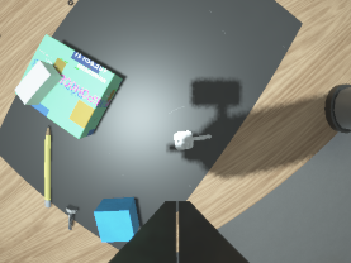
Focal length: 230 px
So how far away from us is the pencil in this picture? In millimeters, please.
339 millimetres

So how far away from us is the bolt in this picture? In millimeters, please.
338 millimetres

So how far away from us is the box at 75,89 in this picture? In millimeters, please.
292 millimetres

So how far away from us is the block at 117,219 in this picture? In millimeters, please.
299 millimetres

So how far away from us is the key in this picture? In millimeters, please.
349 millimetres

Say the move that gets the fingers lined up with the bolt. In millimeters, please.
Left: 176 millimetres, down: 126 millimetres

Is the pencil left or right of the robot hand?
Left

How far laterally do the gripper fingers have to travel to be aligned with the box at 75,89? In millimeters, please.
Left: 136 millimetres

